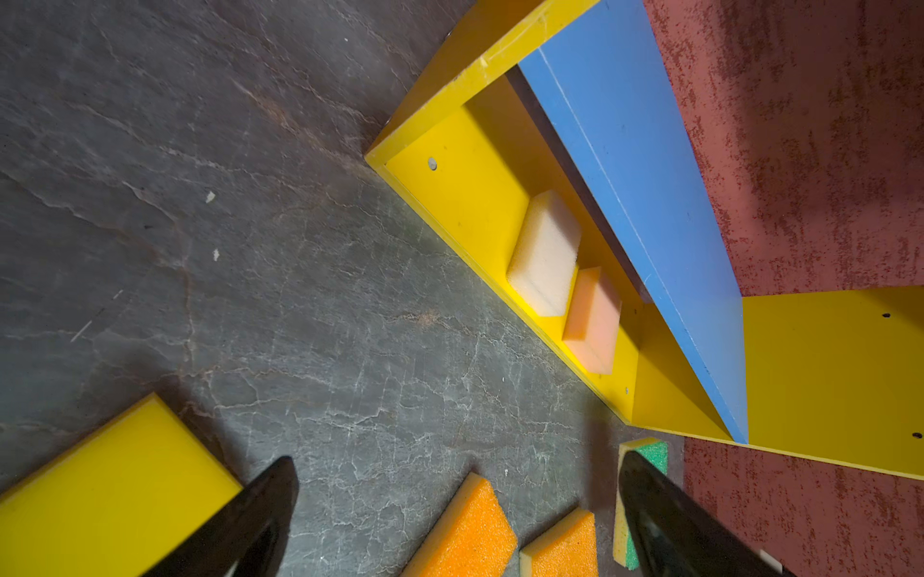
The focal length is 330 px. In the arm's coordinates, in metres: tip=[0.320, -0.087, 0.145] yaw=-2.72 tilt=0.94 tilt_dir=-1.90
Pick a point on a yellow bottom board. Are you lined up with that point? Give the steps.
Yellow bottom board: pixel (113, 503)
Going straight down, the gripper lands at: (296, 410)
Gap right in the image ≈ -0.070 m
Gap up in the image ≈ -0.020 m
Image right, in the arm's axes = (cos(yaw), sin(yaw)) = (cos(-2.72), sin(-2.72)) = (-0.912, -0.409)
Image up, in the arm's axes = (-sin(yaw), cos(yaw)) = (0.409, -0.912)
Move = gap right × image right + gap up × image up = -0.070 × (-0.912, -0.409) + (-0.020) × (0.409, -0.912) = (0.056, 0.047) m
Target = tip + move = (0.320, -0.087) + (0.056, 0.047) = (0.376, -0.040) m
Distance to move = √(0.056² + 0.047²) = 0.073 m
Lined up (within 0.02 m)? 0.073 ≥ 0.02, so no
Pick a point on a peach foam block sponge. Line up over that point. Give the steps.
Peach foam block sponge: pixel (592, 325)
Going straight down, the gripper lands at: (296, 410)
Gap right in the image ≈ 0.297 m
Gap up in the image ≈ 0.054 m
Image right, in the arm's axes = (cos(yaw), sin(yaw)) = (cos(-2.72), sin(-2.72)) = (-0.912, -0.409)
Image up, in the arm's axes = (-sin(yaw), cos(yaw)) = (0.409, -0.912)
Move = gap right × image right + gap up × image up = 0.297 × (-0.912, -0.409) + 0.054 × (0.409, -0.912) = (-0.249, -0.171) m
Target = tip + move = (0.320, -0.087) + (-0.249, -0.171) = (0.071, -0.258) m
Distance to move = √((-0.249)² + (-0.171)²) = 0.302 m
Lined up before moving (within 0.02 m)? 0.302 ≥ 0.02, so no
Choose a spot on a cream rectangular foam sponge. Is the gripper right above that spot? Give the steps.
Cream rectangular foam sponge: pixel (540, 271)
Going straight down, the gripper lands at: (296, 410)
Gap right in the image ≈ 0.199 m
Gap up in the image ≈ 0.100 m
Image right, in the arm's axes = (cos(yaw), sin(yaw)) = (cos(-2.72), sin(-2.72)) = (-0.912, -0.409)
Image up, in the arm's axes = (-sin(yaw), cos(yaw)) = (0.409, -0.912)
Move = gap right × image right + gap up × image up = 0.199 × (-0.912, -0.409) + 0.100 × (0.409, -0.912) = (-0.141, -0.173) m
Target = tip + move = (0.320, -0.087) + (-0.141, -0.173) = (0.179, -0.260) m
Distance to move = √((-0.141)² + (-0.173)²) = 0.223 m
Lined up (within 0.02 m)? 0.223 ≥ 0.02, so no
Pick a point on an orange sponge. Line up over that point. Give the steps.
Orange sponge: pixel (559, 554)
Going straight down, the gripper lands at: (296, 410)
Gap right in the image ≈ 0.249 m
Gap up in the image ≈ -0.156 m
Image right, in the arm's axes = (cos(yaw), sin(yaw)) = (cos(-2.72), sin(-2.72)) = (-0.912, -0.409)
Image up, in the arm's axes = (-sin(yaw), cos(yaw)) = (0.409, -0.912)
Move = gap right × image right + gap up × image up = 0.249 × (-0.912, -0.409) + (-0.156) × (0.409, -0.912) = (-0.291, 0.040) m
Target = tip + move = (0.320, -0.087) + (-0.291, 0.040) = (0.029, -0.047) m
Distance to move = √((-0.291)² + 0.040²) = 0.294 m
Lined up before moving (within 0.02 m)? 0.294 ≥ 0.02, so no
